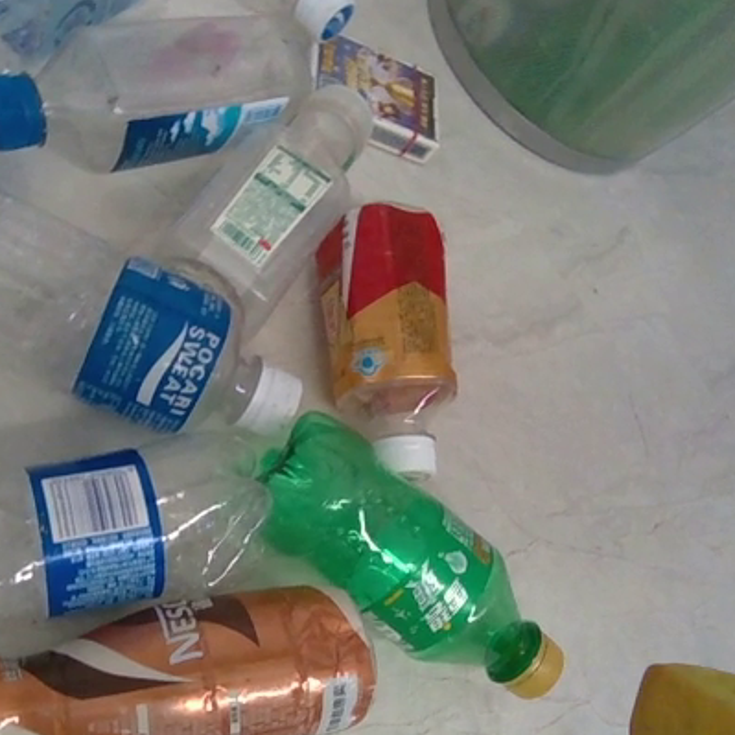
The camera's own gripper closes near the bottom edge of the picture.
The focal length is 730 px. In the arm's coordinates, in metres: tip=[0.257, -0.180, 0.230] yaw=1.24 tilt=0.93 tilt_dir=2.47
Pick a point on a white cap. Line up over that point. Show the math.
White cap: pixel (277, 398)
Going straight down, the gripper lands at: (54, 727)
Gap right in the picture ~ 0.076 m
Gap up in the picture ~ 0.129 m
Picture right, in the arm's axes = (cos(yaw), sin(yaw)) = (cos(1.24), sin(1.24)) = (0.325, 0.946)
Picture up, in the arm's axes = (-sin(yaw), cos(yaw)) = (-0.946, 0.325)
Move = gap right * picture right + gap up * picture up = 0.076 * (0.325, 0.946) + 0.129 * (-0.946, 0.325) = (-0.097, 0.114) m
Goal = tip + move = (0.257, -0.180) + (-0.097, 0.114) = (0.160, -0.066) m
Length of the move = sqrt((-0.097)**2 + 0.114**2) = 0.150 m
Lined up before moving (within 0.02 m)? 0.150 >= 0.02, so no
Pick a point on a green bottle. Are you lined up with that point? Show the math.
Green bottle: pixel (382, 540)
Going straight down, the gripper lands at: (54, 727)
Gap right in the picture ~ 0.120 m
Gap up in the picture ~ 0.071 m
Picture right, in the arm's axes = (cos(yaw), sin(yaw)) = (cos(1.24), sin(1.24)) = (0.325, 0.946)
Picture up, in the arm's axes = (-sin(yaw), cos(yaw)) = (-0.946, 0.325)
Move = gap right * picture right + gap up * picture up = 0.120 * (0.325, 0.946) + 0.071 * (-0.946, 0.325) = (-0.028, 0.137) m
Goal = tip + move = (0.257, -0.180) + (-0.028, 0.137) = (0.229, -0.043) m
Length of the move = sqrt((-0.028)**2 + 0.137**2) = 0.140 m
Lined up (within 0.02 m)? 0.140 >= 0.02, so no
